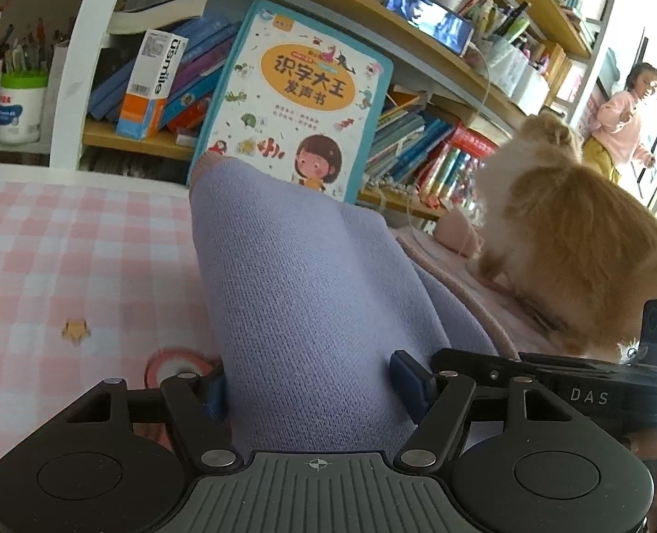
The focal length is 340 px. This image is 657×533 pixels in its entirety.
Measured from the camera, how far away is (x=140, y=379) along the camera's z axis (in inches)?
6.70

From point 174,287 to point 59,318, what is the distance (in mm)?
98

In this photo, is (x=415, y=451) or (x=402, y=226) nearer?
(x=415, y=451)

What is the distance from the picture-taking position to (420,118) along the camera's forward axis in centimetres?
60.8

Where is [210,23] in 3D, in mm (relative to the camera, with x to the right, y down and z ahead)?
(-164, -346, 372)

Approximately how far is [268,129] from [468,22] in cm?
39.8

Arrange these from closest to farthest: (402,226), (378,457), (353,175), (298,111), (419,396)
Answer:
(378,457) < (419,396) < (298,111) < (353,175) < (402,226)

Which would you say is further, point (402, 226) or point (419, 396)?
point (402, 226)

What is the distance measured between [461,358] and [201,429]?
0.475 ft

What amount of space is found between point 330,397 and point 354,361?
20 millimetres

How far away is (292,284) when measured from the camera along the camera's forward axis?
0.141 metres

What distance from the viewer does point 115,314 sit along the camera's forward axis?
19.9 centimetres

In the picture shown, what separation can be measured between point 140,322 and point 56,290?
72 mm

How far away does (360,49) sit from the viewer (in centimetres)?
44.7

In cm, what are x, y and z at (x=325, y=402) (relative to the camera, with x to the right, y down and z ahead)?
(-0.1, 4.9, 11.7)

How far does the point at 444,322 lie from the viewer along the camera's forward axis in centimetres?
20.1

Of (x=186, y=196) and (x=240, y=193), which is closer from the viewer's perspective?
(x=240, y=193)

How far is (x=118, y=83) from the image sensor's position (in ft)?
1.176

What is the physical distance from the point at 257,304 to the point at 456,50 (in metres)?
0.555

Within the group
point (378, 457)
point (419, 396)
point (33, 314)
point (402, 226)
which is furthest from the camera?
point (402, 226)

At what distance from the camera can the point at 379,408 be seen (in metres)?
0.125

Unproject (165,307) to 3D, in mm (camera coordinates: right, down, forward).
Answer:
(-118, 29, 228)

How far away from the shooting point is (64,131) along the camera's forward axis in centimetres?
29.6
